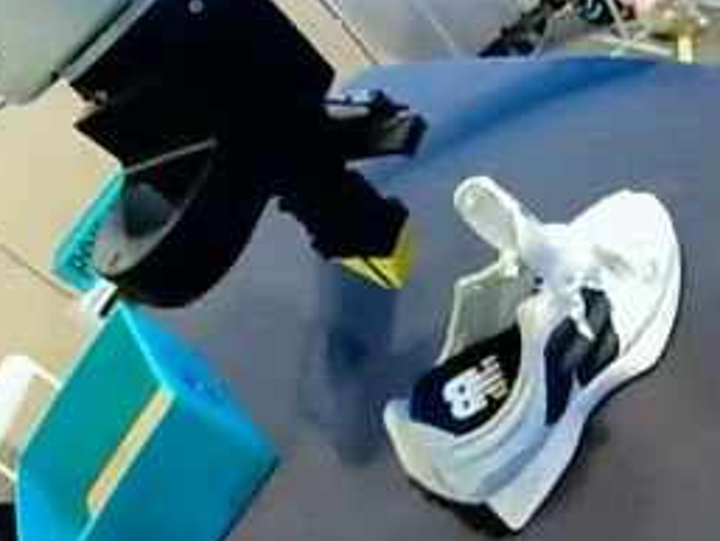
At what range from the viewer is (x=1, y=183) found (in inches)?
83.90

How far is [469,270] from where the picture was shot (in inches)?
23.16

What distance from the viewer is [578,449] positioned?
15.07 inches

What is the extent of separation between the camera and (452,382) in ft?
1.250

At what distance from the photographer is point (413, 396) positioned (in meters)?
0.373

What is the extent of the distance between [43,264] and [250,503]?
219.2 cm

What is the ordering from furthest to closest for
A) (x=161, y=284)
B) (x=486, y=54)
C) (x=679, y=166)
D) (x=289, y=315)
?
(x=486, y=54)
(x=289, y=315)
(x=679, y=166)
(x=161, y=284)

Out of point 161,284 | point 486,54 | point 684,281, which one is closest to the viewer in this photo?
point 161,284

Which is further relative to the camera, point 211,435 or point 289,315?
point 289,315

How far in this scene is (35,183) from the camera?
2184 millimetres

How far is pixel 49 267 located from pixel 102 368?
71.83 inches

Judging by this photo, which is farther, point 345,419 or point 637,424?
point 345,419

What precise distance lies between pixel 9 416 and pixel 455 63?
2.033 meters

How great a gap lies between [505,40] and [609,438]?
8.605 ft

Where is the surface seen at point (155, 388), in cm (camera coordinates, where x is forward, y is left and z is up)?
(86.8, 31.8, -16.7)

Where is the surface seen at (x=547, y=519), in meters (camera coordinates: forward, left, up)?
(0.361, -0.128, -0.166)

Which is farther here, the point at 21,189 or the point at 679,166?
the point at 21,189

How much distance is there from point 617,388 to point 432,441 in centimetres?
15.4

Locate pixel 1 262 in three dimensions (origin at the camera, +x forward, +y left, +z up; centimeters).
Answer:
(223.9, 153.8, 14.1)

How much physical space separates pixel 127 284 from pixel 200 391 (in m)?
0.445

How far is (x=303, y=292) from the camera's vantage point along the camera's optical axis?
768 millimetres

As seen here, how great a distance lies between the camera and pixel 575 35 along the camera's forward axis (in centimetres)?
250.8

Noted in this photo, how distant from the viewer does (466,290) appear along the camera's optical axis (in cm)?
39.7
